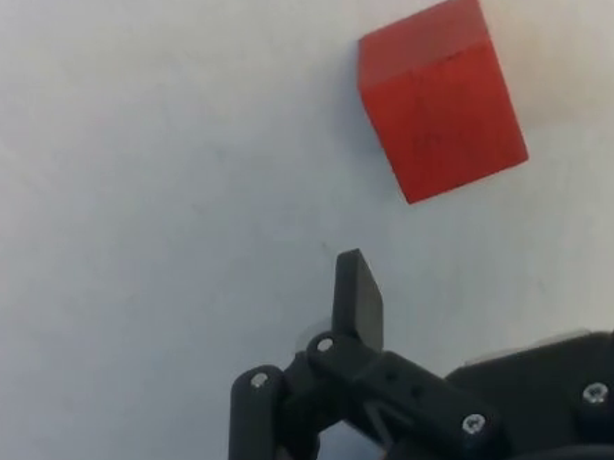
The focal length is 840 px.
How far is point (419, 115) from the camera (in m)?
0.295
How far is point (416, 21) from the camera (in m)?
0.315
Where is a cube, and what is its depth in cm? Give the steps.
Location: (435, 97)
Edge pixels: (371, 122), (501, 75)
Apparent size = √((501 − 371)² + (122 − 75)²) = 138 px
Physical size ≈ 4.7 cm
Depth = focal length × physical size ÷ apparent size = 840 × 4.7 ÷ 138 = 28.6 cm
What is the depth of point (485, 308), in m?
0.412
